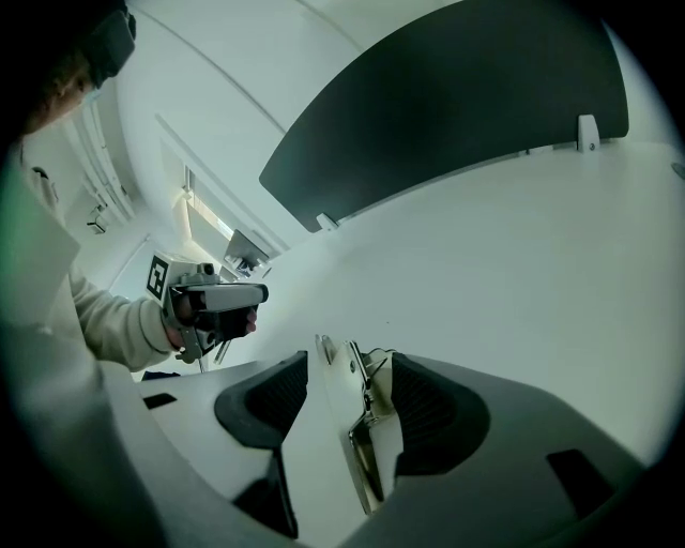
- more remote of the surface at column 331, row 189 and the surface at column 309, row 259: The surface at column 309, row 259
- the surface at column 240, row 243 z distance from camera: 0.822 m
- estimated depth of the surface at column 408, row 185: 0.292 m
- camera-nearest of the surface at column 423, row 164 and the surface at column 493, row 242: The surface at column 493, row 242
- range to the surface at column 360, row 295: 0.229 m
